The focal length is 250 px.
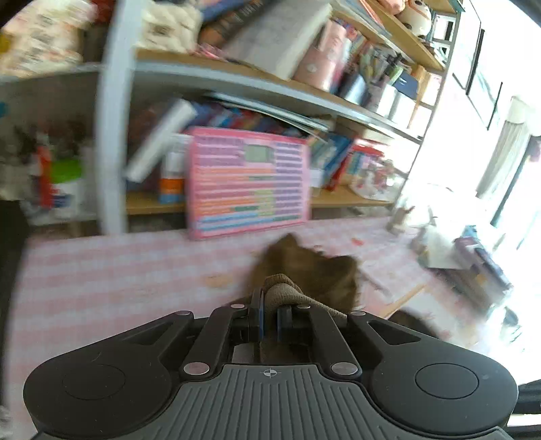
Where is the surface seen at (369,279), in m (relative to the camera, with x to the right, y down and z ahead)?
(0.186, 0.087, 0.451)

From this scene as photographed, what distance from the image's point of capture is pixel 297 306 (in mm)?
113

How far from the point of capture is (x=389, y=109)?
63.1cm

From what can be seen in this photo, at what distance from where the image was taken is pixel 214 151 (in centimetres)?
40.9

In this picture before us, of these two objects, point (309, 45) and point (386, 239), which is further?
point (386, 239)

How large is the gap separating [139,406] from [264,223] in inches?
18.42

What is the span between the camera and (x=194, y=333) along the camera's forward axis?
83mm

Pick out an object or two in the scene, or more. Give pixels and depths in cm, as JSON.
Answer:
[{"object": "pink toy keyboard", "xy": [248, 181], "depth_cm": 46.3}, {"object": "pink-checked tablecloth", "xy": [118, 271], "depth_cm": 31.6}]

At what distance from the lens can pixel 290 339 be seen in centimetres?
9.8

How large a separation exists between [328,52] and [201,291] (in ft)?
1.674

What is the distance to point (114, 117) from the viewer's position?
0.294 m

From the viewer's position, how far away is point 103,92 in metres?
0.258

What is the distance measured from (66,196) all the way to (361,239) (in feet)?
2.030

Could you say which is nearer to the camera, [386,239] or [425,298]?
[425,298]

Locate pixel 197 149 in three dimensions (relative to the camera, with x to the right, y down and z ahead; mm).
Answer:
(-123, -138, 391)

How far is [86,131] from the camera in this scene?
355mm

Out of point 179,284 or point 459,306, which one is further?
point 459,306

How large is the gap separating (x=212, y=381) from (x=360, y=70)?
655 mm
